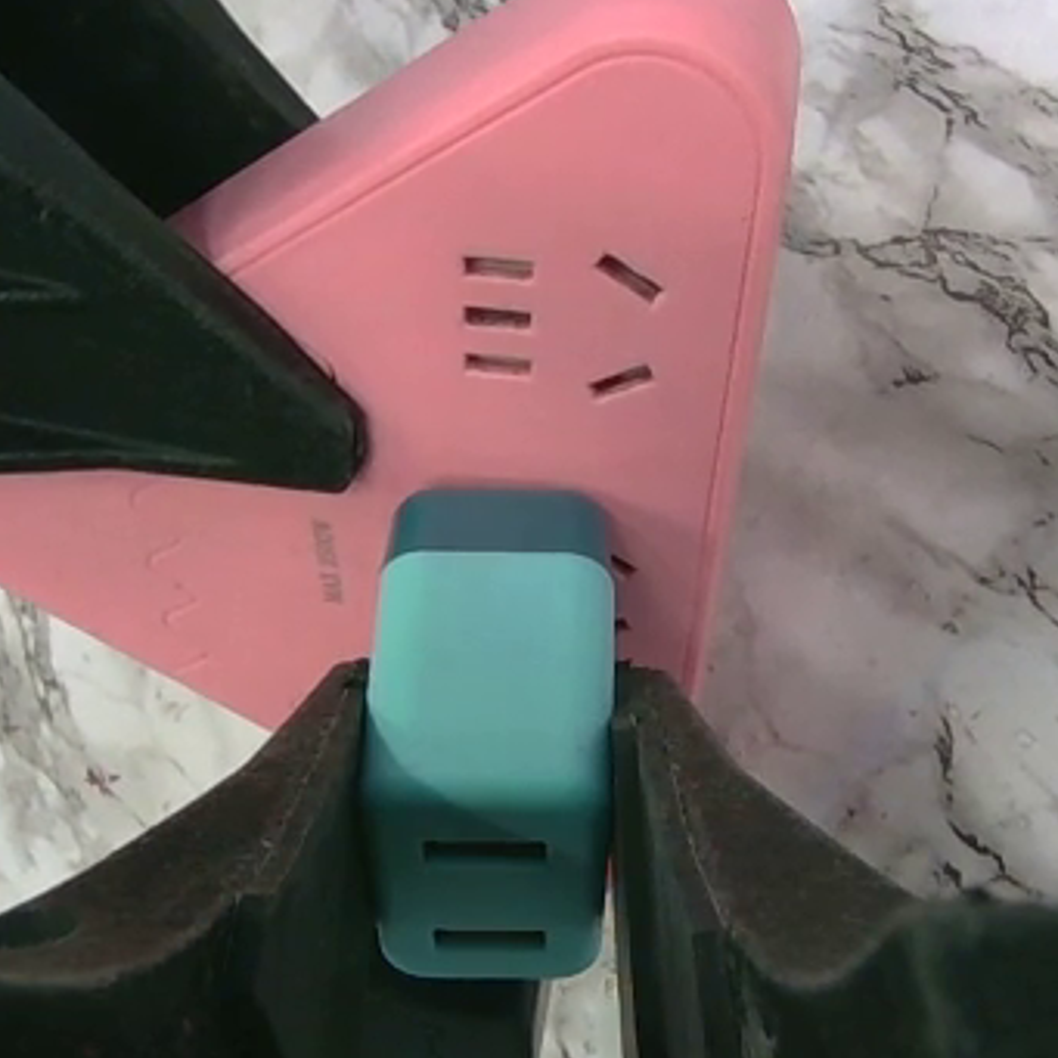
**If a scanner read this picture from top to bottom, which of the teal block-shaped plug or the socket would get scanned last? Answer in JSON.**
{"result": "the teal block-shaped plug"}

**After mirroring the image left-to-right, which would appear higher, the socket or the teal block-shaped plug? Answer in JSON.**
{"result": "the socket"}

